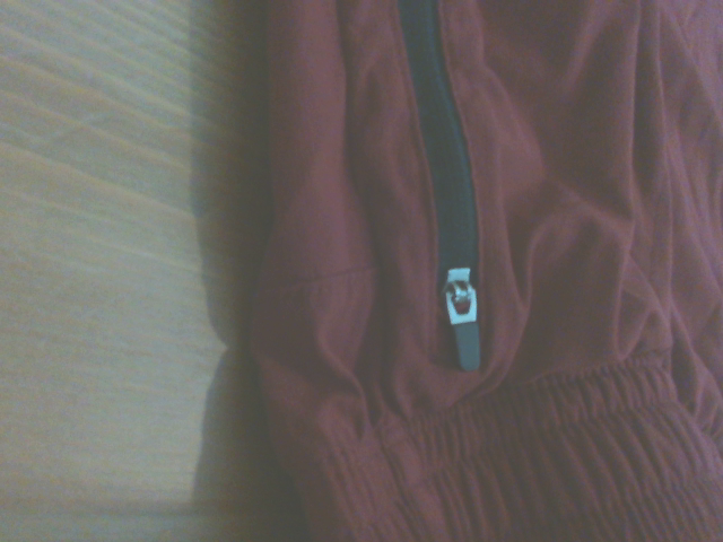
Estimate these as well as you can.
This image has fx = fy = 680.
- Between pixel (17, 104) and pixel (384, 392), which is nearer the lens? Return JSON.
- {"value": "pixel (17, 104)"}
- Between pixel (198, 218) and pixel (8, 104), which is nearer the lens? Return JSON.
- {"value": "pixel (8, 104)"}
- how far away is pixel (452, 92) from the camera in this shot
Give it in centimetres. A rough figure will do. Return JSON.
- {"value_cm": 14}
- please estimate depth for pixel (224, 378)
Give it in centimetres. A rough figure will do. Return JSON.
- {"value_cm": 13}
